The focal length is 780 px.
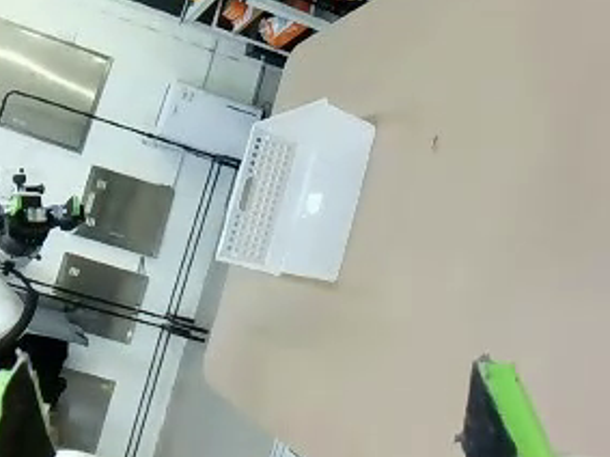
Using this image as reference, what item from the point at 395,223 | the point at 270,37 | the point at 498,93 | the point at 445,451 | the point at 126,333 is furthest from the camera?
the point at 126,333

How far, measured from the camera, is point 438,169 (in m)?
0.749

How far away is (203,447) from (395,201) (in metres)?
3.052

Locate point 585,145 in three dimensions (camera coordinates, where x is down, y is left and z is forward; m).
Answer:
(-0.058, -0.210, 0.558)

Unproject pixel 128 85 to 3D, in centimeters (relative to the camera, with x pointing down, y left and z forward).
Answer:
(-79.7, 99.1, 425.7)

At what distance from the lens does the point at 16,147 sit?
4.057 m

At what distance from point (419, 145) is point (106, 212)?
3628 millimetres

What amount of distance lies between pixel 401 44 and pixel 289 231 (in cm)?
31.3

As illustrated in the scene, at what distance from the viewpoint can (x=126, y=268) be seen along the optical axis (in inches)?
166.68

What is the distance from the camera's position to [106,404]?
4.210 metres

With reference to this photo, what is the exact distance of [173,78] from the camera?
14.277 ft

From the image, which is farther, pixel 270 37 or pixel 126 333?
pixel 126 333

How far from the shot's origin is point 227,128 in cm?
435.5

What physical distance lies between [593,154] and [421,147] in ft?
0.875

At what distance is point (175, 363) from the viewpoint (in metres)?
4.342

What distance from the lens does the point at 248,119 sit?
4393 mm

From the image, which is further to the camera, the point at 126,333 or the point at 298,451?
the point at 126,333

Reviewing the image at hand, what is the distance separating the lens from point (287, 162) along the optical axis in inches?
44.22

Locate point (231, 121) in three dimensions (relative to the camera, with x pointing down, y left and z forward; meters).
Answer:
(-0.598, 0.411, 4.362)

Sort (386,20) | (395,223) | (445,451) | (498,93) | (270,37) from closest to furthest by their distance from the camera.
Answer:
(445,451) < (498,93) < (395,223) < (386,20) < (270,37)

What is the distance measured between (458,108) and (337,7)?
8.921ft

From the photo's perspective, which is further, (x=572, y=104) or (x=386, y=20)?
(x=386, y=20)

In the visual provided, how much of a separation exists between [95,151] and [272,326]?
11.156 feet
